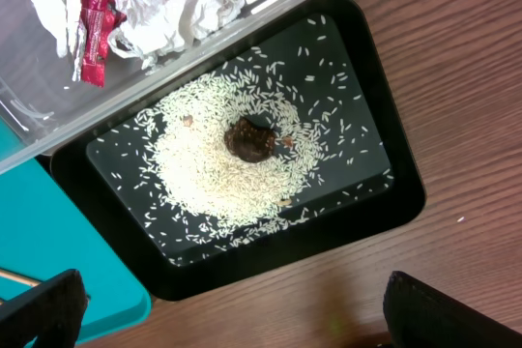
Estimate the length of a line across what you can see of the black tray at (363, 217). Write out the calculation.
Real span ≈ 28.0 cm
Edge pixels: (80, 208), (391, 100)
Span in the image = sqrt((391 - 80)^2 + (208 - 100)^2) = 329 px
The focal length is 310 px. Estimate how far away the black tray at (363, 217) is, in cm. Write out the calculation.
Depth = focal length * real span / span in the image = 310 * 28.0 / 329 = 26.4 cm
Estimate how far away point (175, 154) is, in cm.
29.0
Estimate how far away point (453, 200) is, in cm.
28.6
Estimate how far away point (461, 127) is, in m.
0.256
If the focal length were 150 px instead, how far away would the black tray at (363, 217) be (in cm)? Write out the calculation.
Depth = focal length * real span / span in the image = 150 * 28.0 / 329 = 12.8 cm
